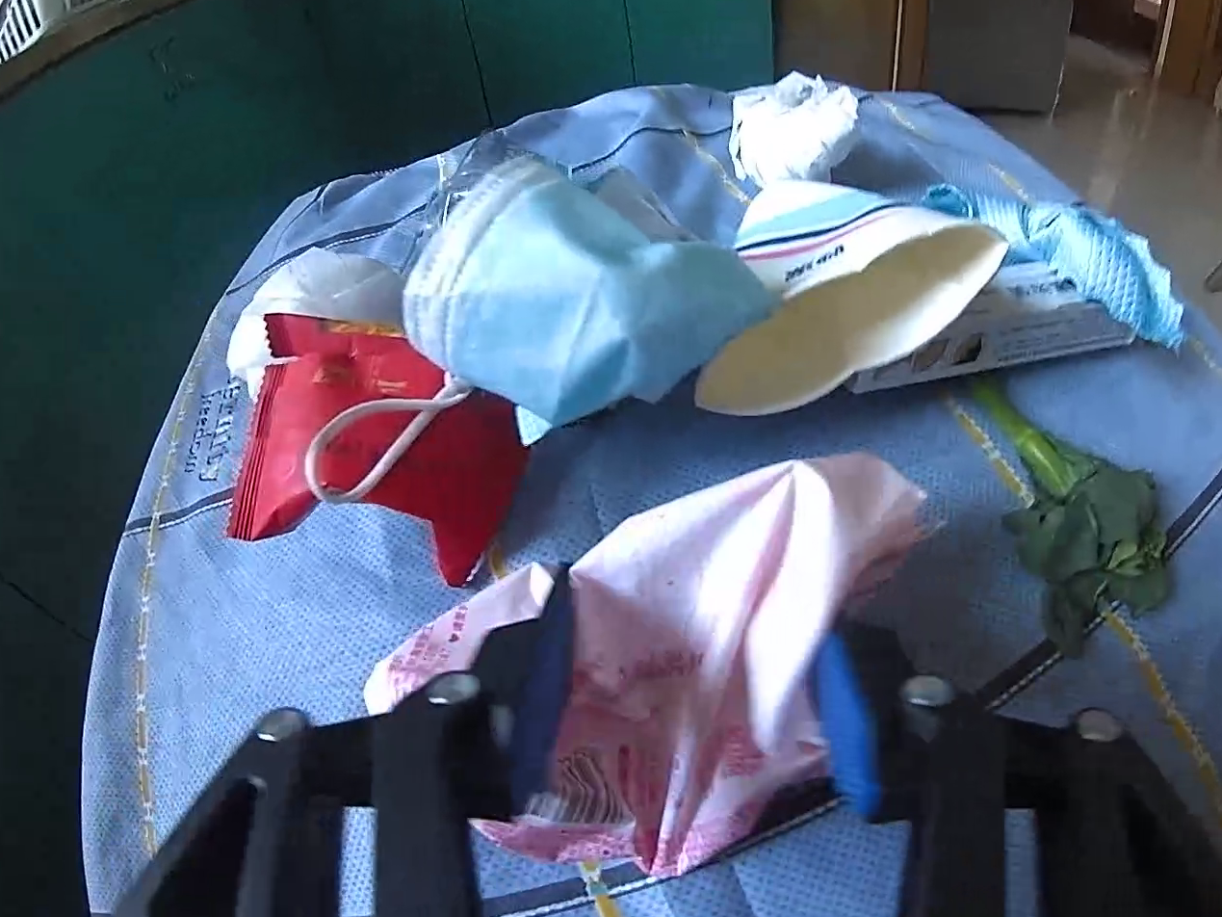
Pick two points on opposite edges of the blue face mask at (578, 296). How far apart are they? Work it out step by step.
Physical size ≈ 5.3 cm
Endpoints: (498, 394), (640, 222)
Size in the image = √((640 - 498)² + (394 - 222)²) = 223 px
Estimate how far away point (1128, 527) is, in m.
0.14
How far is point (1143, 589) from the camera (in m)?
0.14
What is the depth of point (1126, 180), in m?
1.36
